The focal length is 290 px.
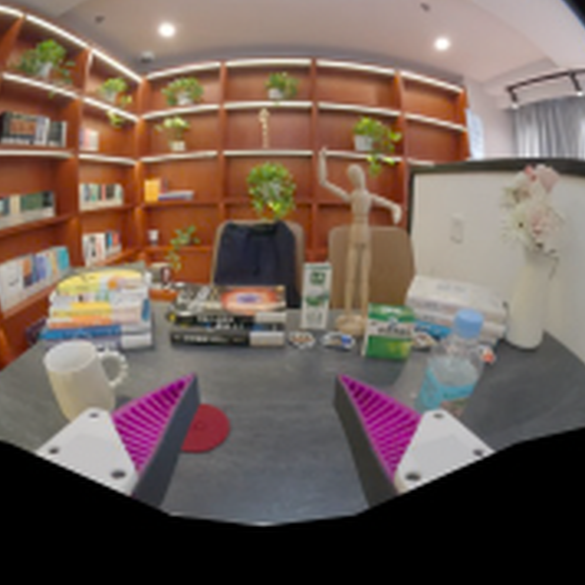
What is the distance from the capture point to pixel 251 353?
495mm

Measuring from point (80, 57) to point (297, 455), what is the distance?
93.44 inches

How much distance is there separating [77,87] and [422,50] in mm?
2752

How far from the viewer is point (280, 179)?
2.194 m

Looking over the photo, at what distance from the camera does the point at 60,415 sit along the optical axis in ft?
0.861

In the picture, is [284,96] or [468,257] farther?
[284,96]

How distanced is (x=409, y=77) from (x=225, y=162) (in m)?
1.924

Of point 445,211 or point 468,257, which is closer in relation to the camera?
point 468,257

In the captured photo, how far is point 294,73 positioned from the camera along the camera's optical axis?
201.7 centimetres

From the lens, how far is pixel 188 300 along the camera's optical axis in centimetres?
57.7

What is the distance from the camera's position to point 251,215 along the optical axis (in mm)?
2468

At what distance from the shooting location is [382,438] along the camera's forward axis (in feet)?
0.309

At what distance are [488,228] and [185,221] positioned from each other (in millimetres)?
2451

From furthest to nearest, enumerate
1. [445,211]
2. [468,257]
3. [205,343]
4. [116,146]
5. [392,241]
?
[116,146] > [392,241] > [445,211] > [468,257] > [205,343]

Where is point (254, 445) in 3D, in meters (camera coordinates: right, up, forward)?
(-0.039, -0.179, 0.298)

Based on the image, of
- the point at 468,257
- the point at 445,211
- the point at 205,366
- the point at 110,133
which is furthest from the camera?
the point at 110,133

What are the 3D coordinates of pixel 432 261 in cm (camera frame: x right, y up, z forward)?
(62.8, 12.5, 117.1)

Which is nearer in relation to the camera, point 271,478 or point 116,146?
point 271,478

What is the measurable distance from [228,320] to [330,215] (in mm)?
2147

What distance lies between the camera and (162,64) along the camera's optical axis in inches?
69.38

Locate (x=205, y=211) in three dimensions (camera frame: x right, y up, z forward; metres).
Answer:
(-0.797, 0.736, 2.486)

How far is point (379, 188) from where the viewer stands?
8.000 feet

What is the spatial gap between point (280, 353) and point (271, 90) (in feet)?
7.531
